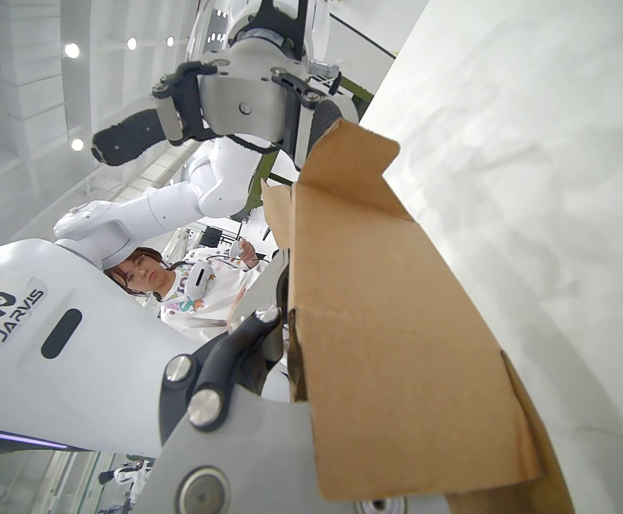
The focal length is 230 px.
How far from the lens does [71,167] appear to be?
152.66 inches

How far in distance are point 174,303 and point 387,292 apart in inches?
39.87

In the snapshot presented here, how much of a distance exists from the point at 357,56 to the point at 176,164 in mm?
5875

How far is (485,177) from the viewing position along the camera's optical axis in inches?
9.08

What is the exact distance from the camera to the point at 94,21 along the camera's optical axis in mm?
3093

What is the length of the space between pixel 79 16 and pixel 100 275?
5.128 m

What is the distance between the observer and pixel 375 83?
107.5 centimetres

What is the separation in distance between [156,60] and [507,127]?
6629 millimetres

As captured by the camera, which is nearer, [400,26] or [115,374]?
[115,374]

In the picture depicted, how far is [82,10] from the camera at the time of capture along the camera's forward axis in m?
2.873

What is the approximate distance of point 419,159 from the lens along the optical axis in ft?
1.091

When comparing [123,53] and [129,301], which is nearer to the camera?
[129,301]

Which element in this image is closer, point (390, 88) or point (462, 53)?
point (462, 53)

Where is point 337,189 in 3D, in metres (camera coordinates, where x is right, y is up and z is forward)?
(0.016, 0.029, 0.127)

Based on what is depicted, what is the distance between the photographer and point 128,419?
315mm

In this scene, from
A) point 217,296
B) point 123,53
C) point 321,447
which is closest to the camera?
point 321,447

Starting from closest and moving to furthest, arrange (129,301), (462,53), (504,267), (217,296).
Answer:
(504,267) < (462,53) < (129,301) < (217,296)

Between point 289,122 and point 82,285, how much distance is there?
0.394 metres

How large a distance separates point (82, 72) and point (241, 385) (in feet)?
18.618

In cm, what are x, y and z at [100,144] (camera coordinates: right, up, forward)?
(-10.8, 5.0, 11.4)

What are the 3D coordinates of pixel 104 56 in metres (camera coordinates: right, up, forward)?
(-3.427, 3.108, 3.547)

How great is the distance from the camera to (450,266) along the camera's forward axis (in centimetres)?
24.3

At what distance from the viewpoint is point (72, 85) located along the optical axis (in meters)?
3.449
